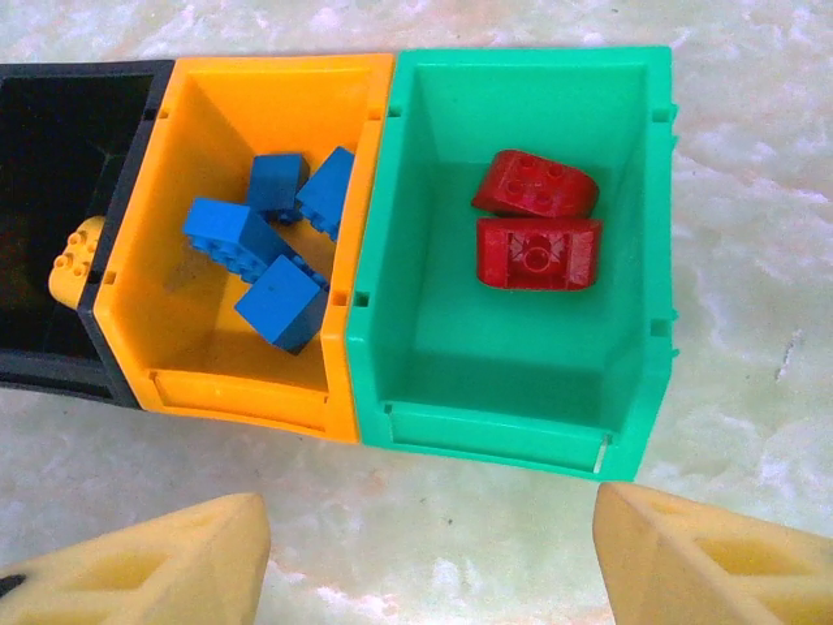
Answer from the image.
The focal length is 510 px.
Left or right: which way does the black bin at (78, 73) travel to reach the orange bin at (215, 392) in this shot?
right
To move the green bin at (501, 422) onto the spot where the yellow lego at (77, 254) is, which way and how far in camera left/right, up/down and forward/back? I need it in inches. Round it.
left: 10, up: 3, forward: 4
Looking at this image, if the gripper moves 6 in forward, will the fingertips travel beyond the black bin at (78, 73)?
no
